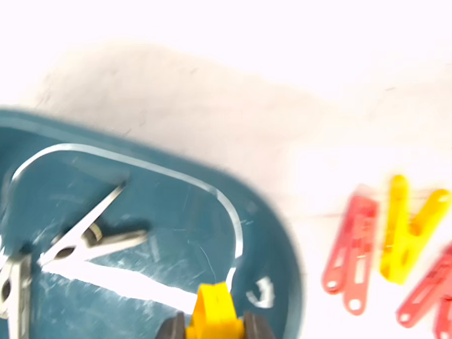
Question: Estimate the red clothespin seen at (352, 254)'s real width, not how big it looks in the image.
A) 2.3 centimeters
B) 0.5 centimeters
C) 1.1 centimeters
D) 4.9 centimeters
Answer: A

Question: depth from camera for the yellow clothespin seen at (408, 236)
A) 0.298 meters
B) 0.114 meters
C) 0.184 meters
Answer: C

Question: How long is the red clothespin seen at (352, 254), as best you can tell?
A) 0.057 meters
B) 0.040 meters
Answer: A

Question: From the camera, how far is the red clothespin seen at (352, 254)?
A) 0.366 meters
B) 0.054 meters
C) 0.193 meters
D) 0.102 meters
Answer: C

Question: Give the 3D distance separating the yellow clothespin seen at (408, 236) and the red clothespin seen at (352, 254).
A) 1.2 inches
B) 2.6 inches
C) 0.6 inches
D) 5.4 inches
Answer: A

